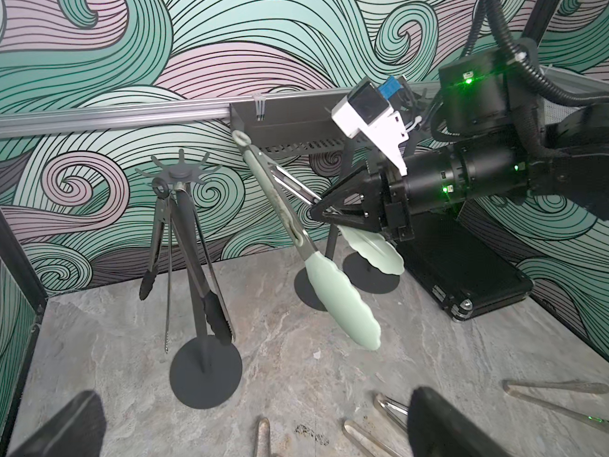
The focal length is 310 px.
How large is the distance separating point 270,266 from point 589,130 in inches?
25.41

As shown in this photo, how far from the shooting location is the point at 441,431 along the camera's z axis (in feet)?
0.281

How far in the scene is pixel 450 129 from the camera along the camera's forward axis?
323 millimetres

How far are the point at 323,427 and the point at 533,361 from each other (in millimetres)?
457

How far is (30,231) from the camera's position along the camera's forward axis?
59.4 cm

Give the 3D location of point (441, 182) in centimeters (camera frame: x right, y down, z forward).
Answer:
(12.9, -4.2, 32.7)

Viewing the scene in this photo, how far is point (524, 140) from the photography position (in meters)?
0.300

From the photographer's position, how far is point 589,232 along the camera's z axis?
80.2cm

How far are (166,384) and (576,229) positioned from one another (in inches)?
37.36

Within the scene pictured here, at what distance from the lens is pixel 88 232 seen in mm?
650

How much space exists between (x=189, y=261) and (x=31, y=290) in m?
0.565

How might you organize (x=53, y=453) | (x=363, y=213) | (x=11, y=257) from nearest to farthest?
(x=53, y=453) → (x=363, y=213) → (x=11, y=257)

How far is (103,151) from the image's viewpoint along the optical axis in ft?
1.869

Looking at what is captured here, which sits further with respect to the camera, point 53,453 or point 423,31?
point 423,31

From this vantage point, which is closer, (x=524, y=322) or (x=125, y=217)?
(x=125, y=217)

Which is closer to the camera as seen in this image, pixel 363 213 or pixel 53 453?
pixel 53 453

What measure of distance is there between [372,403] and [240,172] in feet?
1.704

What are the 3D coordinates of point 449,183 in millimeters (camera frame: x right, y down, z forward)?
(136, -41, 327)

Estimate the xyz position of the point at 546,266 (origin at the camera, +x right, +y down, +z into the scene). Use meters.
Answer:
(0.593, 0.088, 0.889)

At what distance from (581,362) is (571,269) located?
0.211 meters

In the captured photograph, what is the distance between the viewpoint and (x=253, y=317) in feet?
2.284

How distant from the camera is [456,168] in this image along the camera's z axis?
324 mm

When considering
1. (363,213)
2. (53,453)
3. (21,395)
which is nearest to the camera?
(53,453)
